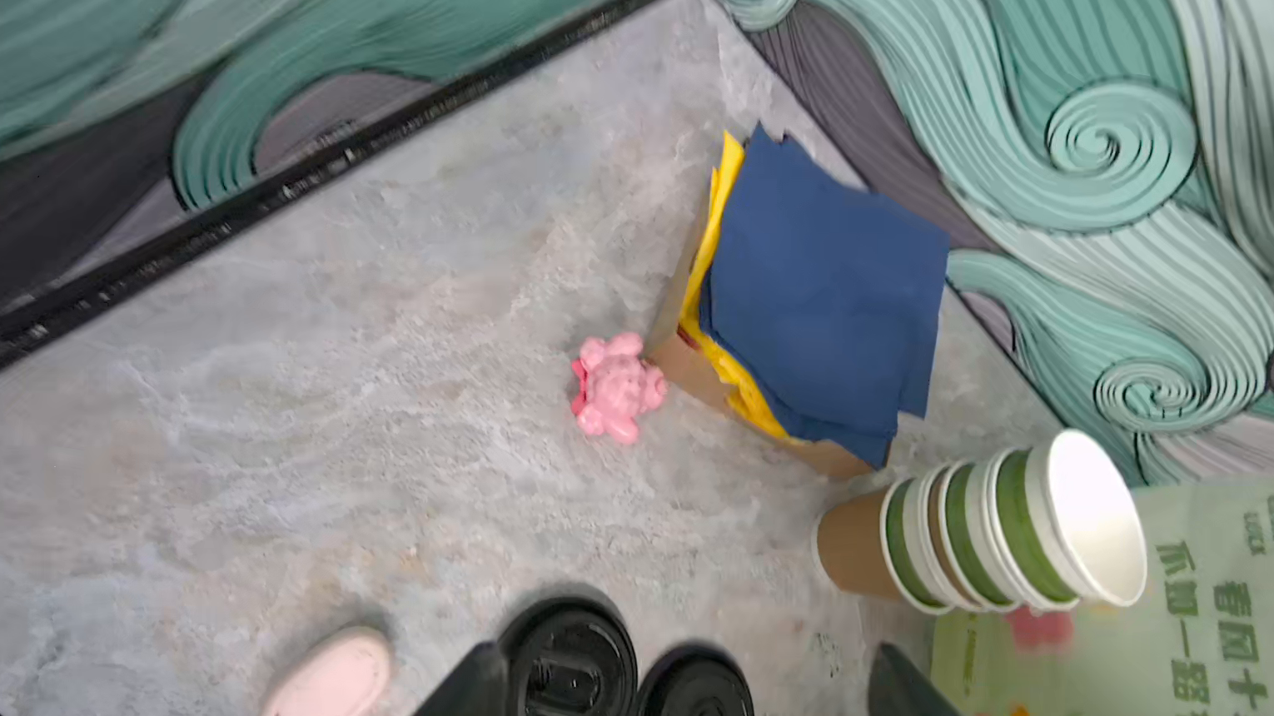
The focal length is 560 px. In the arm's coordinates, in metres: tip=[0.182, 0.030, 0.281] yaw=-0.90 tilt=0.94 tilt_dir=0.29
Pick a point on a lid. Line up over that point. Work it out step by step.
Lid: at (566, 647)
Spot straight below the gripper: (456, 617)
Gap right in the image ~ 0.058 m
Gap up in the image ~ -0.015 m
Image right, in the arm's axes = (cos(yaw), sin(yaw)) = (cos(-0.90), sin(-0.90)) = (0.622, -0.783)
Image up, in the arm's axes = (-sin(yaw), cos(yaw)) = (0.783, 0.622)
Move = gap right * image right + gap up * image up = 0.058 * (0.622, -0.783) + (-0.015) * (0.783, 0.622) = (0.024, -0.055) m
Target = tip + move = (0.182, 0.030) + (0.024, -0.055) = (0.206, -0.025) m
Length of the move = sqrt(0.024**2 + (-0.055)**2) = 0.060 m
Already lined up (within 0.02 m)? 0.060 >= 0.02, so no
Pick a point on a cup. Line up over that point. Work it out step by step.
Cup: at (1077, 494)
Spot straight below the gripper: (456, 617)
Gap right in the image ~ 0.290 m
Gap up in the image ~ 0.057 m
Image right, in the arm's axes = (cos(yaw), sin(yaw)) = (cos(-0.90), sin(-0.90)) = (0.622, -0.783)
Image up, in the arm's axes = (-sin(yaw), cos(yaw)) = (0.783, 0.622)
Move = gap right * image right + gap up * image up = 0.290 * (0.622, -0.783) + 0.057 * (0.783, 0.622) = (0.225, -0.192) m
Target = tip + move = (0.182, 0.030) + (0.225, -0.192) = (0.407, -0.162) m
Length of the move = sqrt(0.225**2 + (-0.192)**2) = 0.296 m
Already lined up (within 0.02 m)? 0.296 >= 0.02, so no
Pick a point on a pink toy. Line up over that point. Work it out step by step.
Pink toy: at (622, 383)
Spot straight below the gripper: (456, 617)
Gap right in the image ~ 0.081 m
Gap up in the image ~ 0.133 m
Image right, in the arm's axes = (cos(yaw), sin(yaw)) = (cos(-0.90), sin(-0.90)) = (0.622, -0.783)
Image up, in the arm's axes = (-sin(yaw), cos(yaw)) = (0.783, 0.622)
Move = gap right * image right + gap up * image up = 0.081 * (0.622, -0.783) + 0.133 * (0.783, 0.622) = (0.155, 0.019) m
Target = tip + move = (0.182, 0.030) + (0.155, 0.019) = (0.337, 0.049) m
Length of the move = sqrt(0.155**2 + 0.019**2) = 0.156 m
Already lined up (within 0.02 m)? 0.156 >= 0.02, so no
